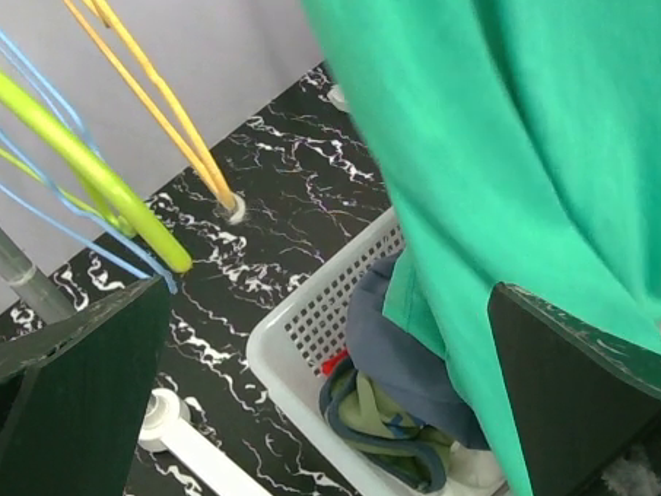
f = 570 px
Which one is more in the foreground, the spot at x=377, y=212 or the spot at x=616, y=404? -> spot at x=616, y=404
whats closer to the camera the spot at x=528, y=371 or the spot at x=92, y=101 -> spot at x=528, y=371
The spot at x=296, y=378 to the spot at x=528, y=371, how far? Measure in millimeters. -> 449
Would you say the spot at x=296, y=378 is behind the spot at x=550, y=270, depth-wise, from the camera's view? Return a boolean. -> True
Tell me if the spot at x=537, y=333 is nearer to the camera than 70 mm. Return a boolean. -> False
